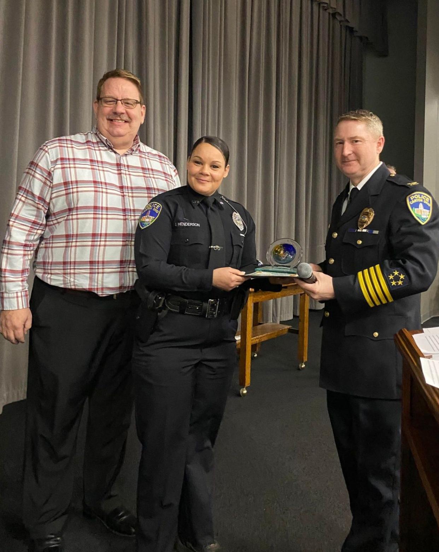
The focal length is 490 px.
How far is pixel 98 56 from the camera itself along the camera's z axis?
343 centimetres

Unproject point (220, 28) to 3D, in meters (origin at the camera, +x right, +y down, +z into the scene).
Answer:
(0.01, -2.23, 4.43)

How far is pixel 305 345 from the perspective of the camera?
3.90 metres

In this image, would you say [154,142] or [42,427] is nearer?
[42,427]

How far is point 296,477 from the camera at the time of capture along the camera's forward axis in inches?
87.3

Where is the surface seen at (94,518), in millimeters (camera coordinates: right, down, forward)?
(-471, 912, 1852)

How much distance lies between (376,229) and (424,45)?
17.4ft

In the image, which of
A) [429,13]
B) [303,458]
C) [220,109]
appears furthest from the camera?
[429,13]

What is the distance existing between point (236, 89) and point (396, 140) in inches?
117

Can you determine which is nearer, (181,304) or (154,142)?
(181,304)

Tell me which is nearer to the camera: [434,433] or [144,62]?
[434,433]

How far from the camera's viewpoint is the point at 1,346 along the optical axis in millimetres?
3041

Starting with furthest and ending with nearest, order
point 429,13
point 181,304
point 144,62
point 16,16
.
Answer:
point 429,13, point 144,62, point 16,16, point 181,304

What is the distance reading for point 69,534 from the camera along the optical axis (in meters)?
1.75

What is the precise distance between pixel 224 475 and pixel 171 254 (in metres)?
1.22

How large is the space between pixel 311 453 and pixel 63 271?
156 cm

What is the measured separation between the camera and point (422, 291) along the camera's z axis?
55.1 inches

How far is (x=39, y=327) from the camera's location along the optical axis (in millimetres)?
1641

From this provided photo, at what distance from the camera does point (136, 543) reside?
4.89ft

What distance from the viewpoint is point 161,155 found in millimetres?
1898

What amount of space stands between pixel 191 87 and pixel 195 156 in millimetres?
3197

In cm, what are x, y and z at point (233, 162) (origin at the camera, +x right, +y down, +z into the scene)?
(14, -110, 480)

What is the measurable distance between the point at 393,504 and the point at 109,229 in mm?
1234
